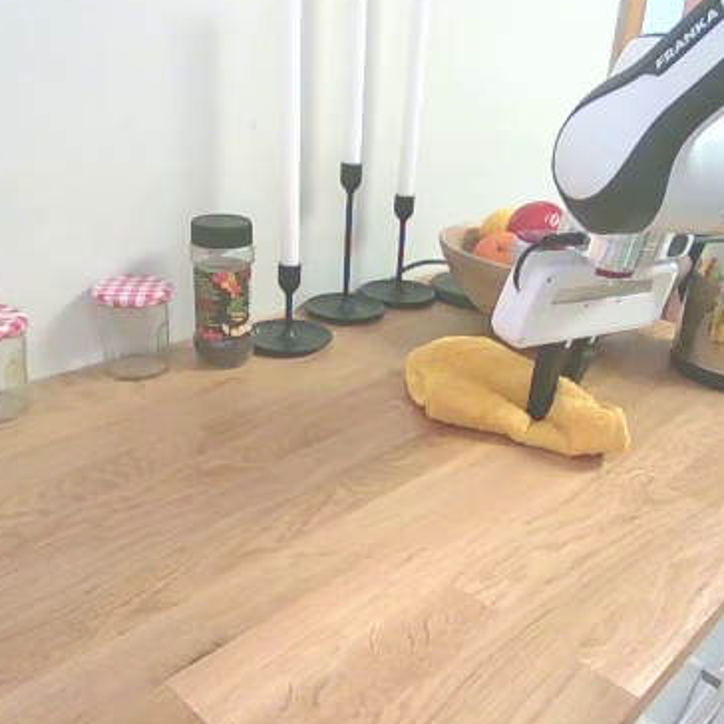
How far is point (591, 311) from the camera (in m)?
0.689
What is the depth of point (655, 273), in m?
0.714
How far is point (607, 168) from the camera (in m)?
0.498
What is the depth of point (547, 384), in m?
0.733
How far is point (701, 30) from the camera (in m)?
0.445
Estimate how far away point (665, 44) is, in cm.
46.7
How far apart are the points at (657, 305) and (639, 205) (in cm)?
26.8
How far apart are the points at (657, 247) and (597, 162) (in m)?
0.182
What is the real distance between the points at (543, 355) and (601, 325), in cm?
5.8
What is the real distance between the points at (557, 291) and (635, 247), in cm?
7.0
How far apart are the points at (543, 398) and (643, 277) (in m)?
0.143
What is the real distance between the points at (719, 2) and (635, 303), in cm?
32.3
